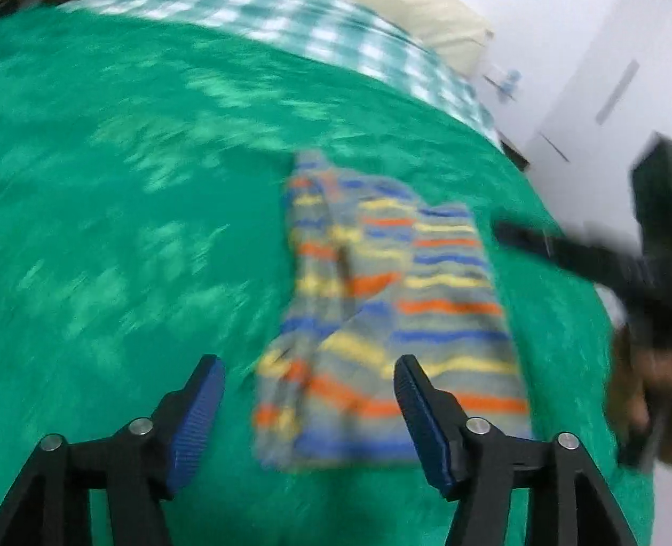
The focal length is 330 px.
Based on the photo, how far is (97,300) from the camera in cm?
14.9

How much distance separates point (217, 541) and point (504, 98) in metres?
2.033

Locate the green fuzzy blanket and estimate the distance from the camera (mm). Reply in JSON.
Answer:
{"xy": [97, 241], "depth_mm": 167}

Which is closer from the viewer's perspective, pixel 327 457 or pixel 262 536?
pixel 262 536

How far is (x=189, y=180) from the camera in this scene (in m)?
0.234

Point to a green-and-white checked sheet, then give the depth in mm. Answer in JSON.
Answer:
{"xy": [311, 22], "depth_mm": 851}

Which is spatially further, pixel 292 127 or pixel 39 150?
pixel 292 127

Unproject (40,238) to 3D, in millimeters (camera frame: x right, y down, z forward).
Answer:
(-188, -22, 145)

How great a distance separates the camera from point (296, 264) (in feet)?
0.731

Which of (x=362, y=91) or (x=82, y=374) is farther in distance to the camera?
(x=362, y=91)

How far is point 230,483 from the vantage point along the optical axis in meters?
0.126

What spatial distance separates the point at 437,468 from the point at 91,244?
214mm

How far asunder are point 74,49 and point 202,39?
0.256 metres

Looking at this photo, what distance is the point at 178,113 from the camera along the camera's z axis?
11.16 inches

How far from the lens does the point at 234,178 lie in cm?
25.9

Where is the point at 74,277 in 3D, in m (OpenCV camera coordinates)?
(-0.152, 0.003, 0.147)

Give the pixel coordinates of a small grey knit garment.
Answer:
(390,315)

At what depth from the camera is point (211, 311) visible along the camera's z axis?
0.588ft

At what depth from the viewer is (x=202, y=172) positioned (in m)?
0.246

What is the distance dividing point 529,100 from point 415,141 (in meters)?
1.529
